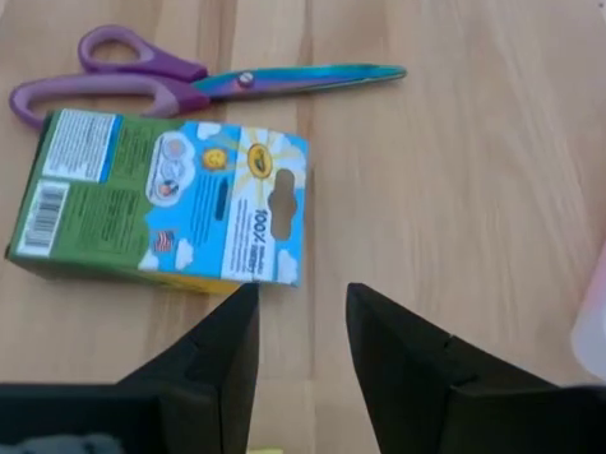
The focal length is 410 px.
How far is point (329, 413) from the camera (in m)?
0.167
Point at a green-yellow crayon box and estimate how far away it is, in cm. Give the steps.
Pixel: (165, 199)
Opposite edges: (25, 190), (302, 215)
Span in pixels = sqrt((302 - 25)^2 + (215 - 190)^2) = 278 px
True span: about 11.5 cm
Distance = focal length * true span / span in pixels = 410 * 11.5 / 278 = 17.0 cm
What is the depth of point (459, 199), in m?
0.207
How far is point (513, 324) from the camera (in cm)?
18.4
